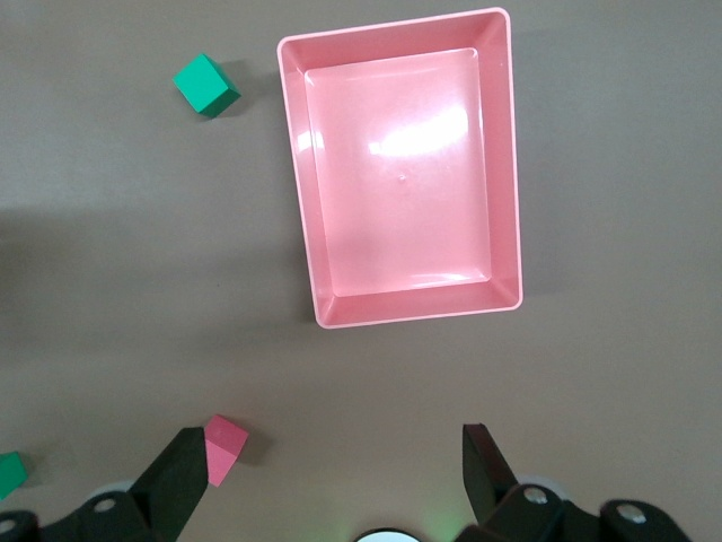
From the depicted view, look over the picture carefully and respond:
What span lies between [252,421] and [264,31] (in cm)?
54.4

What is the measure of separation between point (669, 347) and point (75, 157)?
0.86 metres

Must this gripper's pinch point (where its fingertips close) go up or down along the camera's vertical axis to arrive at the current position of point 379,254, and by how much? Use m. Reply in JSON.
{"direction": "up", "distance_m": 0.084}

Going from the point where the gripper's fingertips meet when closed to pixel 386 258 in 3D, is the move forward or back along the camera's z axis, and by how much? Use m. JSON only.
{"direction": "forward", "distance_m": 0.433}

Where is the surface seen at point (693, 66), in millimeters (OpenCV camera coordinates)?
(402, -252, 528)

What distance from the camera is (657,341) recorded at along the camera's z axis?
608 mm

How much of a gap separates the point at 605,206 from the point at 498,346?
0.771 ft

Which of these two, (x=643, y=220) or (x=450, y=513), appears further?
(x=450, y=513)

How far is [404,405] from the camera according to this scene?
646mm

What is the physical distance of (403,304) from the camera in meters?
0.56

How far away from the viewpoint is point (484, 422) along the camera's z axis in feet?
2.12

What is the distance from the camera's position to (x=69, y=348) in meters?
0.65

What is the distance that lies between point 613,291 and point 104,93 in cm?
72.9

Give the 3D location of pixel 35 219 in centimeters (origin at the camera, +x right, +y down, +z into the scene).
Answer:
(-46.0, -7.4, 60.5)

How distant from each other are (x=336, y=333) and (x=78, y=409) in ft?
1.39

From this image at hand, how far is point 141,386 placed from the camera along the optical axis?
25.85 inches

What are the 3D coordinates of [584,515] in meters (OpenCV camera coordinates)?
(0.053, 0.059, 0.105)

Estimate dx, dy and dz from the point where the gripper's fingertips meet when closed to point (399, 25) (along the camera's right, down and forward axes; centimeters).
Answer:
(4.8, -31.6, 28.5)

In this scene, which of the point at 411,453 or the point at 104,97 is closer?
the point at 104,97

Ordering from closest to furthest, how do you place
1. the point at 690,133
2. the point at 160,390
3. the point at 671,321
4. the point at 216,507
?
the point at 690,133
the point at 671,321
the point at 160,390
the point at 216,507

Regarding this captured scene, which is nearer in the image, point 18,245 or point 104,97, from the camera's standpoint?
point 104,97

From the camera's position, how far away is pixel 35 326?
641 mm

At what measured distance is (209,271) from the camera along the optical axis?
61.2 cm

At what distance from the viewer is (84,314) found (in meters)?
0.63

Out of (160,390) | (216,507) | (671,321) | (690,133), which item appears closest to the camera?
(690,133)

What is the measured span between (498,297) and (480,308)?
0.124 feet

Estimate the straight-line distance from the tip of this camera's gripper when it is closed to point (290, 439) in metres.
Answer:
0.55
